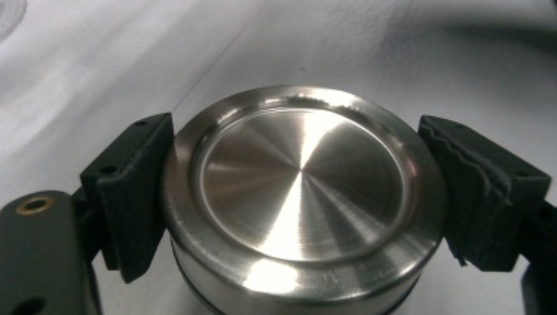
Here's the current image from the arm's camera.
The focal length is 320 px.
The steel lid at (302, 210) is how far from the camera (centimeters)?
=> 8.1 centimeters.
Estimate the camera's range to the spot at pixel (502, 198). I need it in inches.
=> 2.8 inches.
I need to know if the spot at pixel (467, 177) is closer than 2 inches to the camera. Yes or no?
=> No.
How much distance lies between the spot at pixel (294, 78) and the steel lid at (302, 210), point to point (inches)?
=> 4.7 inches.
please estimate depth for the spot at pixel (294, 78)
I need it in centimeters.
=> 18.5 centimeters.
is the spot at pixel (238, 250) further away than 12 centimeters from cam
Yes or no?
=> No.
